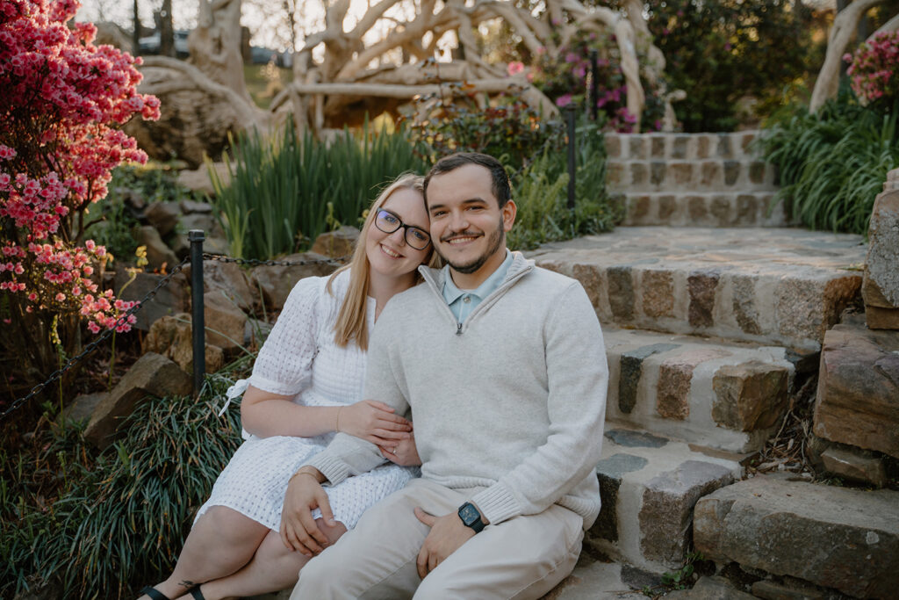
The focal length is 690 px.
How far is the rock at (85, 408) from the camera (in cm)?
302.5
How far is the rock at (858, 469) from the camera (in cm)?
204.1
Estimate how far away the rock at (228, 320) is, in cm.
329.3
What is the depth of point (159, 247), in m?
4.523
